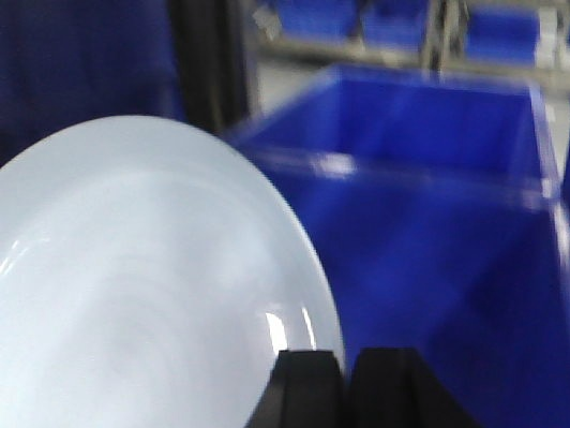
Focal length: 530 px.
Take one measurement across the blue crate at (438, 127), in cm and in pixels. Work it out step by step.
Physical size ≈ 33.8 cm
Opposite edges: (279, 110), (549, 140)
Size in pixels = √((549 − 279)² + (140 − 110)²) = 272 px
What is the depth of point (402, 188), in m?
0.48
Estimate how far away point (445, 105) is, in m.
0.87
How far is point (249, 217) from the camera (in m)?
0.16
